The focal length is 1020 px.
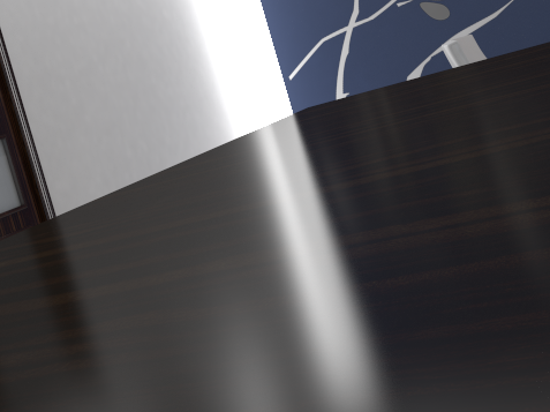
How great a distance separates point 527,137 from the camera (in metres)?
0.49

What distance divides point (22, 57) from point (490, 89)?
4.44 metres

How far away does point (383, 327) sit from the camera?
0.79ft

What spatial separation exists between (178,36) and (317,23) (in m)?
1.16

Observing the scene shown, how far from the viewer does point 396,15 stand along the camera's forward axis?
7.20 meters

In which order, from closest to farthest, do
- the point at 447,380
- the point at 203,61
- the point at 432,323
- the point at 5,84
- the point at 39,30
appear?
the point at 447,380 < the point at 432,323 < the point at 5,84 < the point at 39,30 < the point at 203,61

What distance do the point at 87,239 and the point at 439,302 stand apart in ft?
1.22

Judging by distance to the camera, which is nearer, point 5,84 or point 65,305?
point 65,305

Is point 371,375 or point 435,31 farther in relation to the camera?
point 435,31

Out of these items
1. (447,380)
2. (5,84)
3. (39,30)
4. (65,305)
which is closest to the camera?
(447,380)

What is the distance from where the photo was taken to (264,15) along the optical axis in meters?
7.50

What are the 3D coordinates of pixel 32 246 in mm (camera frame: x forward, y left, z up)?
(637, 152, -26)

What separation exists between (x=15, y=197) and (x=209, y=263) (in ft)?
14.9

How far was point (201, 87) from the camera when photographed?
6.92m

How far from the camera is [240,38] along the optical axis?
779cm

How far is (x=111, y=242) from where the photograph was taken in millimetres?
541

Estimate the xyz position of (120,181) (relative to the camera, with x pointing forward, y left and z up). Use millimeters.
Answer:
(5641, 857, 132)

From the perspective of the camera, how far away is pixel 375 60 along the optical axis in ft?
24.0

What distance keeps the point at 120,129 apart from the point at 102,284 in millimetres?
5429

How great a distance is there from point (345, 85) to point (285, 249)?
7.12 metres

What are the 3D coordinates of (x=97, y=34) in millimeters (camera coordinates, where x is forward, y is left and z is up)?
(5743, 1013, 982)

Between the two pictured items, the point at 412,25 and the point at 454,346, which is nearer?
the point at 454,346

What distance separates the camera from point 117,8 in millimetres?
6032
